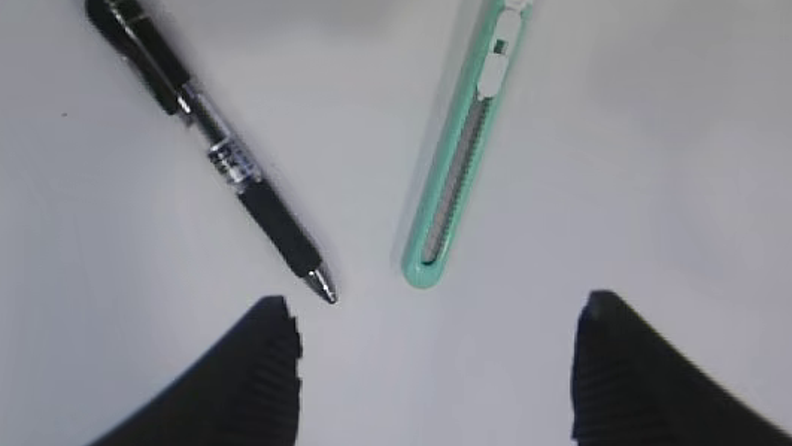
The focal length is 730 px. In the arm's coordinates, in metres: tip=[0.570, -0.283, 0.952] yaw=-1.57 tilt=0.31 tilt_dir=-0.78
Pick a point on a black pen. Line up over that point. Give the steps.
Black pen: at (114, 9)
Going straight down, the gripper lands at: (330, 140)
Offset right in the image ≈ -0.070 m
Offset up in the image ≈ 0.047 m
Image right, in the arm's axes = (cos(yaw), sin(yaw)) = (cos(-1.57), sin(-1.57)) = (0.001, -1.000)
Image up, in the arm's axes = (-sin(yaw), cos(yaw)) = (1.000, 0.001)
Move = offset right × image right + offset up × image up = -0.070 × (0.001, -1.000) + 0.047 × (1.000, 0.001) = (0.047, 0.070) m
New position = tip + move = (0.570, -0.283) + (0.047, 0.070) = (0.617, -0.213) m
Length of the move = √(0.047² + 0.070²) = 0.084 m
Already lined up (within 0.02 m)? 0.084 ≥ 0.02, so no
